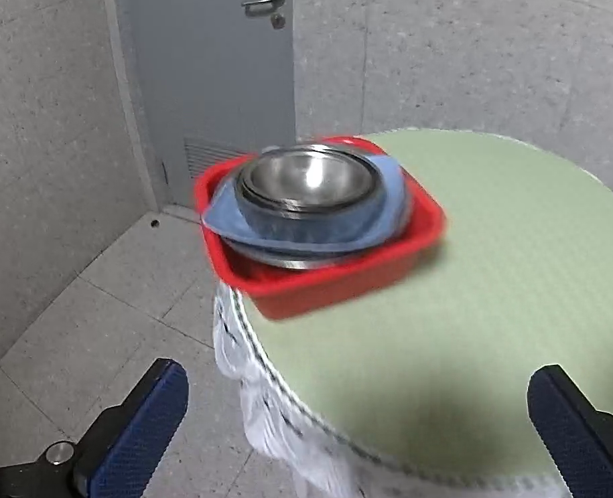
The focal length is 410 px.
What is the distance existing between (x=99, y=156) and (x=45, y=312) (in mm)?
723

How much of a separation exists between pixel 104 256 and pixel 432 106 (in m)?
1.602

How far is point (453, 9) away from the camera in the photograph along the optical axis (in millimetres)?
834

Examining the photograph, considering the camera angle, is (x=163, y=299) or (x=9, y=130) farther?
(x=163, y=299)

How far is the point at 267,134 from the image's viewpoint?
1.395m

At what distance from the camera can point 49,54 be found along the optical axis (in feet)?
4.225

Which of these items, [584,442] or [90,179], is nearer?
[584,442]

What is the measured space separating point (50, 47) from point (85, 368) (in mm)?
1215

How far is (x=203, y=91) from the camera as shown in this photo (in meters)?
1.425

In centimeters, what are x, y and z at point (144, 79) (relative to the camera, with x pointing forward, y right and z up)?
(155.0, -67.2, 67.7)

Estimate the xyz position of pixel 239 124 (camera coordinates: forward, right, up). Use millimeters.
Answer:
(1432, -239, 432)

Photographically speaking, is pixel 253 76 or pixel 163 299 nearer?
pixel 253 76

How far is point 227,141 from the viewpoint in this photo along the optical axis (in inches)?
59.57

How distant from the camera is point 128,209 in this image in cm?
196.0

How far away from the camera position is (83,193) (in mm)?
1691

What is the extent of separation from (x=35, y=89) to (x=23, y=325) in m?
0.975

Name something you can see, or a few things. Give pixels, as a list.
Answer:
- red bin (335,276)
- round desk (489,302)
- blue plate (388,201)

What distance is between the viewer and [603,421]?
0.257 feet
